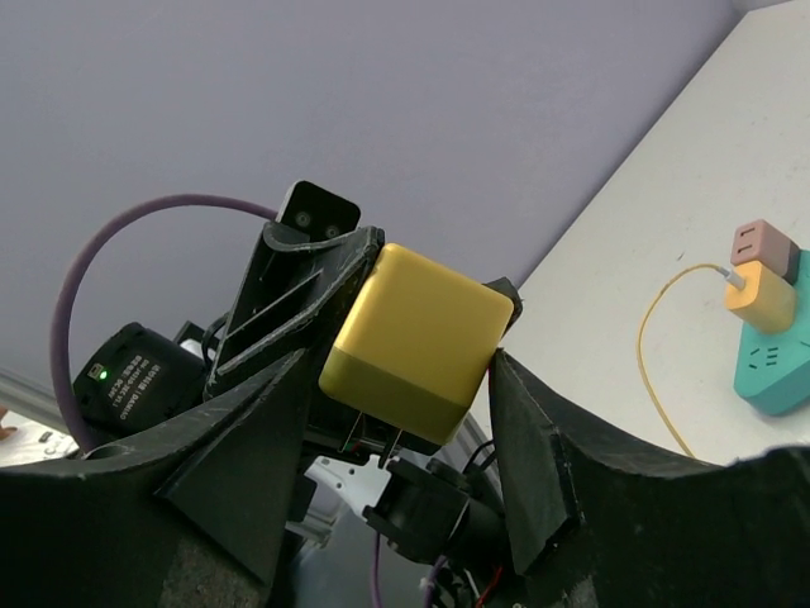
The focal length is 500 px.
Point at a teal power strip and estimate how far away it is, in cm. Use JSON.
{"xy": [778, 374], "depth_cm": 36.7}
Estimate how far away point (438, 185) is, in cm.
69.6
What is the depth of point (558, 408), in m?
0.097
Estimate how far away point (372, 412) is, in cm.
13.1
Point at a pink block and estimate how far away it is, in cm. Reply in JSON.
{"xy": [763, 241], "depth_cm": 39.2}
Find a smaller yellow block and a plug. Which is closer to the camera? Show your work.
Smaller yellow block: at (760, 298), depth ≈ 37.2 cm
Plug: at (418, 342), depth ≈ 12.9 cm
Depths: 12.9 < 37.2
Closer: plug
